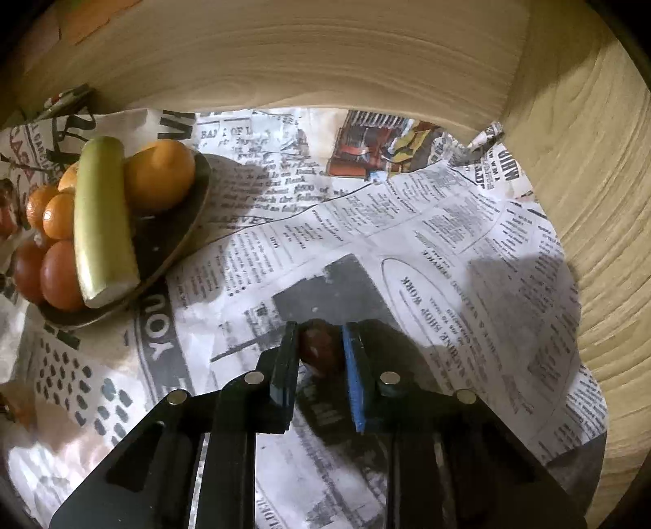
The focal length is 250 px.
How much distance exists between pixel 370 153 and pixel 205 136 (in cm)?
18.1

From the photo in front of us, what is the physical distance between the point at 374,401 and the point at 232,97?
28.3cm

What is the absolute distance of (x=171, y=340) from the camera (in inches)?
4.64

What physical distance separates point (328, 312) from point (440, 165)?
20.3 centimetres

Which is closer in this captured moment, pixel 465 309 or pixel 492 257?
pixel 465 309

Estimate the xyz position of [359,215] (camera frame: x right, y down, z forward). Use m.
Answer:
(0.030, -0.039, 0.177)

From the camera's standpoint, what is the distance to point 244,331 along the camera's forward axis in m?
0.124

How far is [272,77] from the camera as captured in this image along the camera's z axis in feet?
0.621

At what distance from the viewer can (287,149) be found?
0.749 feet

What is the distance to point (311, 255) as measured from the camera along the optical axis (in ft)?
0.489

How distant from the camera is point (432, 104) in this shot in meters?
0.187

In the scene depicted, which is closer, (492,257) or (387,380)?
(387,380)

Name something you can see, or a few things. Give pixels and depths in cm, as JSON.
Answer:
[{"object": "newspaper", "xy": [448, 228], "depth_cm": 17.4}, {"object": "small dark red fruit", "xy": [320, 352], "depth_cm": 10.7}]

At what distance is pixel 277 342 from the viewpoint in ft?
0.401

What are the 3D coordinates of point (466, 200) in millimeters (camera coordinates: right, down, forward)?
(137, -64, 198)

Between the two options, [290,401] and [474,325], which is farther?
[474,325]

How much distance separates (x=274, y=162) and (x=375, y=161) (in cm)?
9.4

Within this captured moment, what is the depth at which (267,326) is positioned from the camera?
0.126 m
